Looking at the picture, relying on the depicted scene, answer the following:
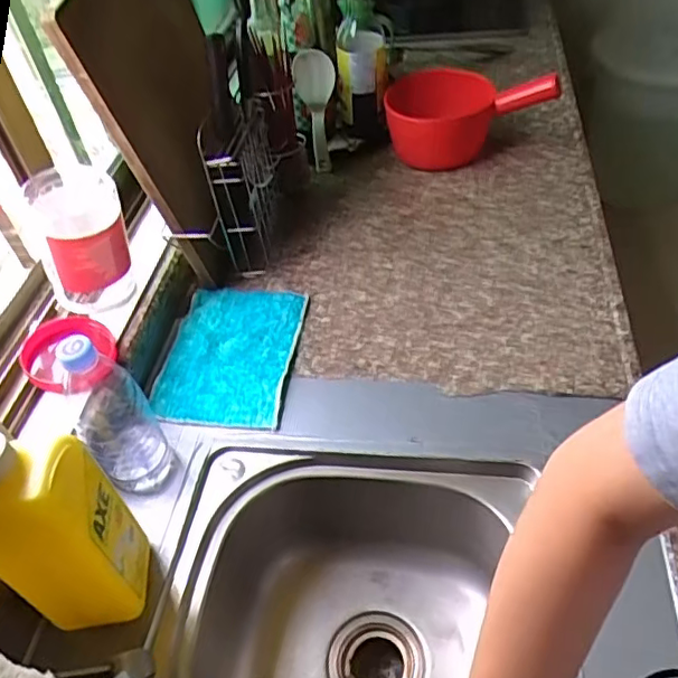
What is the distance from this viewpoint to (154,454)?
69.9 cm

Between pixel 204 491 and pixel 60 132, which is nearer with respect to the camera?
pixel 204 491

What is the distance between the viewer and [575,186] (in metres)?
0.975

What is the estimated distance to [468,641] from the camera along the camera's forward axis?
28.48 inches

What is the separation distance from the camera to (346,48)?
0.978 m

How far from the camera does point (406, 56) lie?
4.123ft

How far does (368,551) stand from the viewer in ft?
2.650

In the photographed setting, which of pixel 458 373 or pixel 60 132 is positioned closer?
pixel 458 373

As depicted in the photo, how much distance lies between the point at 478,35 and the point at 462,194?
436mm

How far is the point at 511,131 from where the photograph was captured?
1.049 meters

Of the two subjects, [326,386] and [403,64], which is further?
[403,64]

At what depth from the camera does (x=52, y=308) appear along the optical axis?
2.610 ft

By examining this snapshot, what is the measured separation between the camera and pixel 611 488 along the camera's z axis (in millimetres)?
321

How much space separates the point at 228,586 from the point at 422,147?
2.478ft

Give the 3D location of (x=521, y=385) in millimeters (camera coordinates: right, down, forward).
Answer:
(212, 54, 734)

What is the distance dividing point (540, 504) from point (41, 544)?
1.182 ft

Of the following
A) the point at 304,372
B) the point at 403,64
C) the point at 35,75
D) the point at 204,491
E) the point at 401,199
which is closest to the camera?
the point at 204,491

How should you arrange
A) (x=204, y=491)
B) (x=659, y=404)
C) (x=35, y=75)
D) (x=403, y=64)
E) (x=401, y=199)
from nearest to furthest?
(x=659, y=404) → (x=204, y=491) → (x=35, y=75) → (x=401, y=199) → (x=403, y=64)

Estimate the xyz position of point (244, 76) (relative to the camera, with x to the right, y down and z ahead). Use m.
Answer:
(-0.125, -0.347, 0.837)

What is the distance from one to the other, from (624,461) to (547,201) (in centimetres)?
72.0

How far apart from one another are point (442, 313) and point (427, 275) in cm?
8.0

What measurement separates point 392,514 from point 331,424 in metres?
0.181

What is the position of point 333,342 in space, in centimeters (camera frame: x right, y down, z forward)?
(-0.7, 0.5, 81.7)
